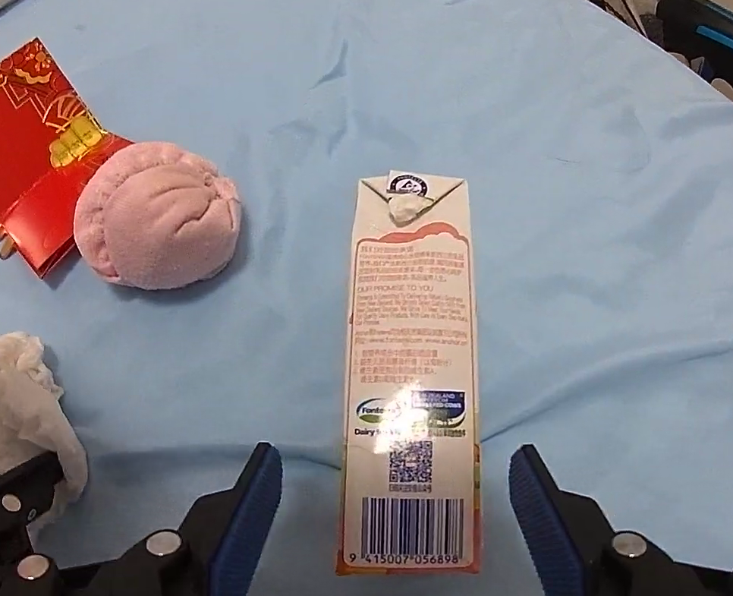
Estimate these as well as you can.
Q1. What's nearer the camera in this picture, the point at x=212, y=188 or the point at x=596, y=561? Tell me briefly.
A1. Should be the point at x=596, y=561.

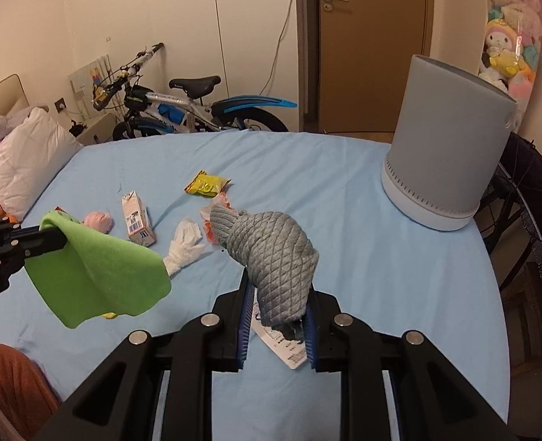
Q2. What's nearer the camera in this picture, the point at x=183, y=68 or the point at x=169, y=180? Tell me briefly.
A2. Should be the point at x=169, y=180.

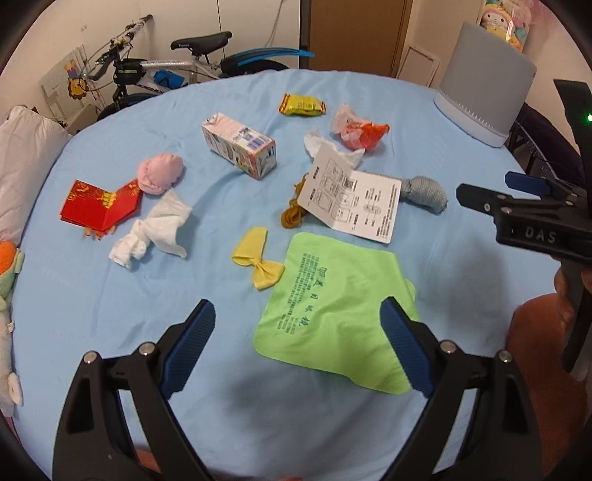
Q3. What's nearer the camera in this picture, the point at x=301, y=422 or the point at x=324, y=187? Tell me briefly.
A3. Should be the point at x=301, y=422.

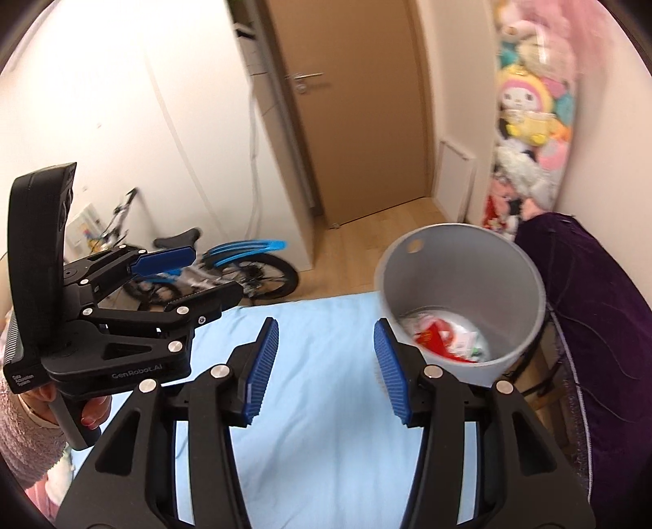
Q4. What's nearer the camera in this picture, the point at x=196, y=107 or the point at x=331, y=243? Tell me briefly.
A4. Should be the point at x=196, y=107.

